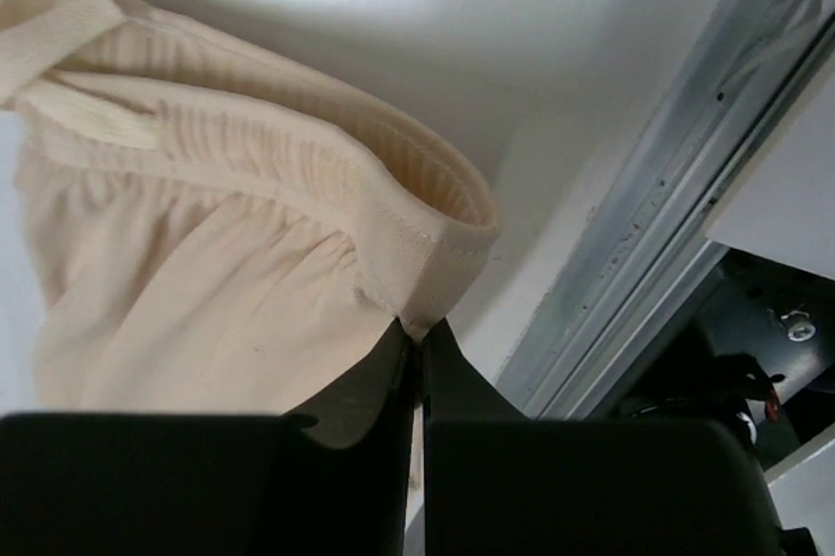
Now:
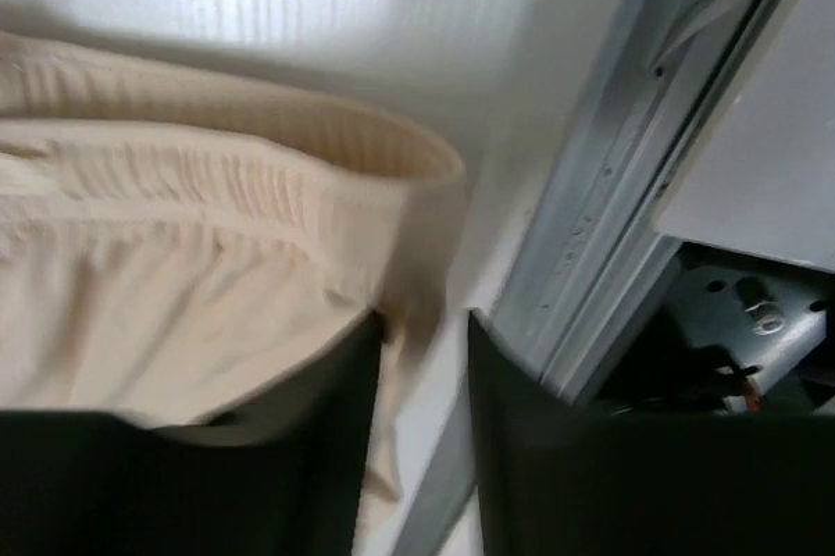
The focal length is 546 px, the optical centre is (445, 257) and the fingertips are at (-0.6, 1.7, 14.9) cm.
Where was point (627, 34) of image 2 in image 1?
[700, 59]
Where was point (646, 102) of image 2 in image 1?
[706, 122]
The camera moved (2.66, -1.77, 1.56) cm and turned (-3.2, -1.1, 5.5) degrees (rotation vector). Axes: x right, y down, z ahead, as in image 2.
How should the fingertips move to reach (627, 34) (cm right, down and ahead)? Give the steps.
Same point in image 1: (700, 59)
Lens distortion: small
Corrected for the turn = (700, 59) rotated by (3.2, 1.1, -5.5) degrees = (697, -3)
Disparity in x = 697 - 627 = 70 px
Pixels from centre = 697 - 445 = 252 px
Depth = (focal length * move right - pixels from centre * move ahead) / disparity = (546 * 2.66 - 252 * 1.56) / 70 = (1452.36 - 393.12) / 70 = 1059.24 / 70 = 15.1 cm
Right of the camera = (x - centre x) * depth / focal length = (627 - 445) * 15.1 / 546 = 5.0 cm
Down from the camera = (y - centre y) * depth / focal length = (34 - 257) * 15.1 / 546 = -6.2 cm
Offset = (right, down, depth) - fingertips = (5.0, -6.2, 15.1) - (-0.6, 1.7, 14.9) = (5.6, -7.9, 0.2) cm
Is that point where the fingertips would close? no
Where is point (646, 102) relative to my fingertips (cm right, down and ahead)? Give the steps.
Same point in image 1: (706, 122)
Lens distortion: small
Corrected for the turn = (706, 122) rotated by (3.2, 1.1, -5.5) degrees = (707, 62)
Disparity in x = 707 - 646 = 61 px
Pixels from centre = 707 - 445 = 262 px
Depth = (focal length * move right - pixels from centre * move ahead) / disparity = (546 * 2.66 - 262 * 1.56) / 61 = (1452.36 - 408.72) / 61 = 1043.64 / 61 = 17.1 cm
Right of the camera = (x - centre x) * depth / focal length = (646 - 445) * 17.1 / 546 = 6.3 cm
Down from the camera = (y - centre y) * depth / focal length = (102 - 257) * 17.1 / 546 = -4.9 cm
Offset = (right, down, depth) - fingertips = (6.3, -4.9, 17.1) - (-0.6, 1.7, 14.9) = (6.9, -6.6, 2.2) cm
Is that point where the fingertips would close? no
